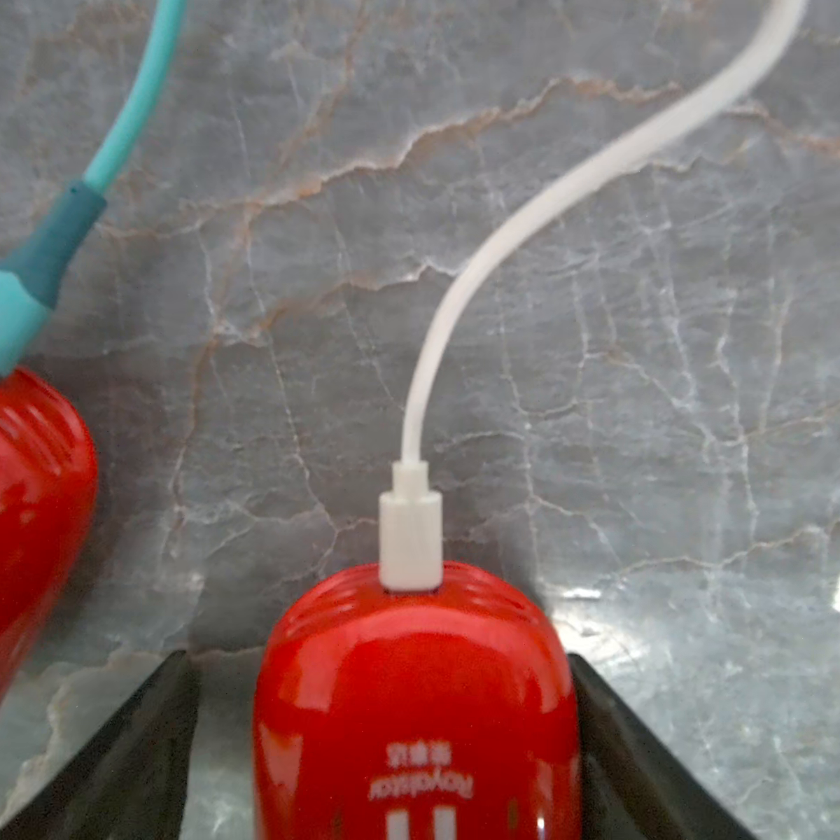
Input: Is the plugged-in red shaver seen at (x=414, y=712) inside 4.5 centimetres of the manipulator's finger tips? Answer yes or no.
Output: yes
